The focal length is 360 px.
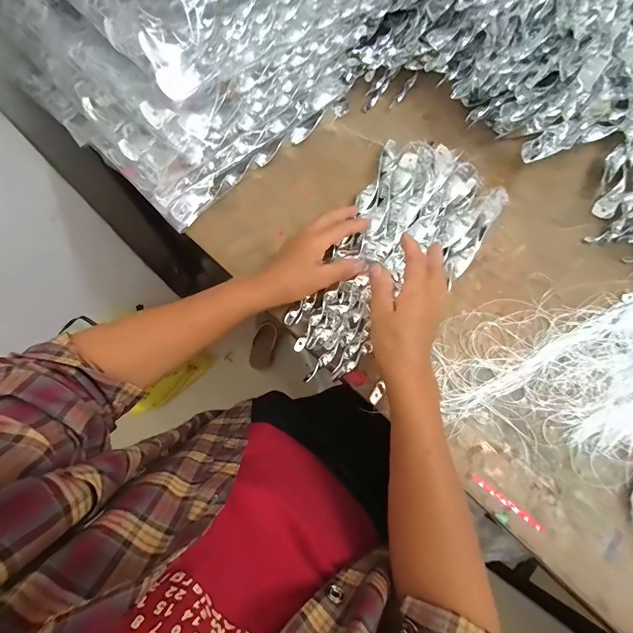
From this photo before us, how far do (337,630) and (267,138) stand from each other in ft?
1.661

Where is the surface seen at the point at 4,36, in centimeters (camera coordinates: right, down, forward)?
(-38.8, -34.8, 45.1)

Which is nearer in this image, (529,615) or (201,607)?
(201,607)

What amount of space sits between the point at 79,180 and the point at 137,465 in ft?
2.630

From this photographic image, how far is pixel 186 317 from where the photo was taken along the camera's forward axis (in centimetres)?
35.6

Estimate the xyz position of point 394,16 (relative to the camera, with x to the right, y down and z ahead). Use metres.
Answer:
(0.112, -0.429, 0.518)

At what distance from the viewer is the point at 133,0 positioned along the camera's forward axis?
307 millimetres

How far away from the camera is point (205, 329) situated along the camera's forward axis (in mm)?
364

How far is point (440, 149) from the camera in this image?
445 mm

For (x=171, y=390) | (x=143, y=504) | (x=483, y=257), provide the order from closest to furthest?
(x=143, y=504), (x=483, y=257), (x=171, y=390)

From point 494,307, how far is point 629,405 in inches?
6.61

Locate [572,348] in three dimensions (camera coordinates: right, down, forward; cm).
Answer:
(29.4, 3.6, 41.7)

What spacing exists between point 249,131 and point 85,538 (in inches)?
16.42

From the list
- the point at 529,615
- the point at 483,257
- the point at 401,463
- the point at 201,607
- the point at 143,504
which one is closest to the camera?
the point at 201,607

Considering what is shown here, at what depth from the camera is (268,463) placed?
37.8 cm

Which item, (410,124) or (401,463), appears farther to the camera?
(410,124)

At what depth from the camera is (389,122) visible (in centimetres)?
53.2

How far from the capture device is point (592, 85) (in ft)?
1.406

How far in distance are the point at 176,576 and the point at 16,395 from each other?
166mm

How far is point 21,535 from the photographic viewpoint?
0.190 m

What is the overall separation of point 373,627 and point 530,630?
5.497 feet

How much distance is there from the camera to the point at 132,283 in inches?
31.43

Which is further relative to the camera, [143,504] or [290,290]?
[290,290]
